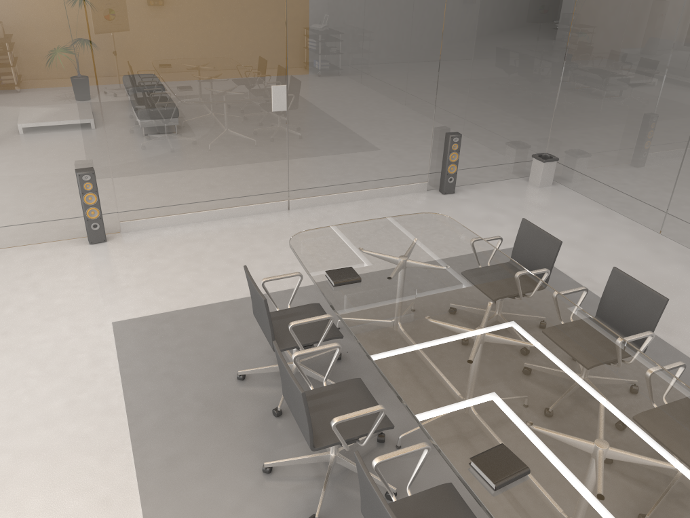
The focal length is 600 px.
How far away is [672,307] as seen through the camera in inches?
195

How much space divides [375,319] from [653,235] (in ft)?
13.7

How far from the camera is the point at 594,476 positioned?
2422mm

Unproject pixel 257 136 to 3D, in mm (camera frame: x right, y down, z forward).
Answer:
(-867, -1211, 5965)

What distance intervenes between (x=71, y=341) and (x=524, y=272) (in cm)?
318

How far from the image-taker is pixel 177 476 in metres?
3.25

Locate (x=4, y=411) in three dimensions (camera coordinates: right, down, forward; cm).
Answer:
(-207, 92, 366)

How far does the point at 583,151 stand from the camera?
7.02 metres

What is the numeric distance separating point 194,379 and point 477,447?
2110mm

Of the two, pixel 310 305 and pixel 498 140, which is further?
pixel 498 140

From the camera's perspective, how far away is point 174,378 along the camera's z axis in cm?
396

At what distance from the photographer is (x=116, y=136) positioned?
17.8 ft

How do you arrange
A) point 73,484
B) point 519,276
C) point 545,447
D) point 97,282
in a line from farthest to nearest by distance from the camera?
point 97,282
point 519,276
point 73,484
point 545,447

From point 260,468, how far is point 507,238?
3678 mm

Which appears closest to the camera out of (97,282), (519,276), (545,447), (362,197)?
(545,447)

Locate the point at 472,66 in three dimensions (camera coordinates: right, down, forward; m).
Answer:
(1.40, -2.11, 6.60)

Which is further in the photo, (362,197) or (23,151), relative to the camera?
(362,197)

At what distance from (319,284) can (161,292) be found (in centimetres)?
182

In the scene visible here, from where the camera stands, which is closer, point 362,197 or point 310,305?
point 310,305

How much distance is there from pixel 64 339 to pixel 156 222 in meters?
1.89

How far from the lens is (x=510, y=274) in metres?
3.87

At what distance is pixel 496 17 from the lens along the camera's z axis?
6449mm

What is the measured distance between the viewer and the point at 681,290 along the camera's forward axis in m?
5.22
